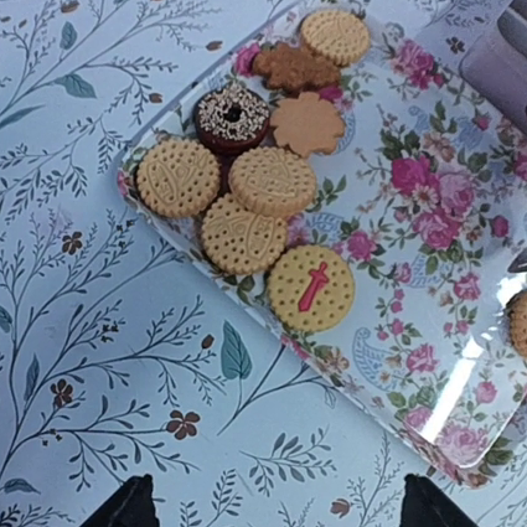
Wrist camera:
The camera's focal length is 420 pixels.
Query: Answer right or left: which side of the round golden cookie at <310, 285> is the gripper on in the image?
Result: left
Query: Should the floral tray at <434, 192> go left or right, in this view, to end up in line with the gripper?
Result: left
Query: In the camera frame, which vertical direction should the end effector take to move toward the floral tray at <434, 192>: up or down?
Result: up
Query: Looking at the picture, is the floral tray at <434, 192> down or up from the round golden cookie? Just say which.
Result: up
